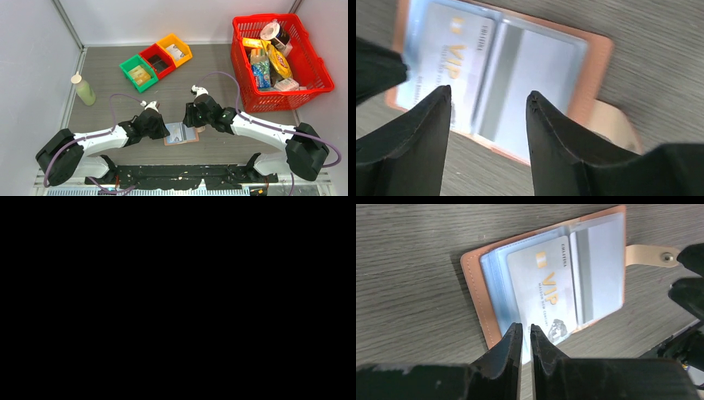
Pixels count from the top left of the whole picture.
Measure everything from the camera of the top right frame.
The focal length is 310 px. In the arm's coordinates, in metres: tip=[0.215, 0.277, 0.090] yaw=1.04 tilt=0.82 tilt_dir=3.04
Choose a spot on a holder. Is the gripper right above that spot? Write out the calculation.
Holder: at (598, 63)
Where the gripper would land: (530, 72)
Gap right in the image ≈ 0.044 m
Gap up in the image ≈ 0.008 m
Image right, in the arm's axes = (cos(yaw), sin(yaw)) = (cos(1.04), sin(1.04)) = (0.506, 0.862)
Image up, in the arm's axes = (-sin(yaw), cos(yaw)) = (-0.862, 0.506)
Move = gap right * image right + gap up * image up = 0.044 * (0.506, 0.862) + 0.008 * (-0.862, 0.506) = (0.015, 0.042) m
Target = tip + move = (0.215, 0.277) + (0.015, 0.042) = (0.230, 0.319) m
Length of the move = sqrt(0.015^2 + 0.042^2) = 0.045 m
Lined up (within 0.02 m)? 0.045 >= 0.02, so no
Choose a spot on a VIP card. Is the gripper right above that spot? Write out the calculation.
VIP card: at (456, 55)
Where the gripper would land: (530, 72)
Gap right in the image ≈ -0.055 m
Gap up in the image ≈ 0.008 m
Image right, in the arm's axes = (cos(yaw), sin(yaw)) = (cos(1.04), sin(1.04)) = (0.506, 0.862)
Image up, in the arm's axes = (-sin(yaw), cos(yaw)) = (-0.862, 0.506)
Move = gap right * image right + gap up * image up = -0.055 * (0.506, 0.862) + 0.008 * (-0.862, 0.506) = (-0.035, -0.043) m
Target = tip + move = (0.215, 0.277) + (-0.035, -0.043) = (0.180, 0.234) m
Length of the move = sqrt((-0.035)^2 + (-0.043)^2) = 0.055 m
Lined up (within 0.02 m)? 0.055 >= 0.02, so no
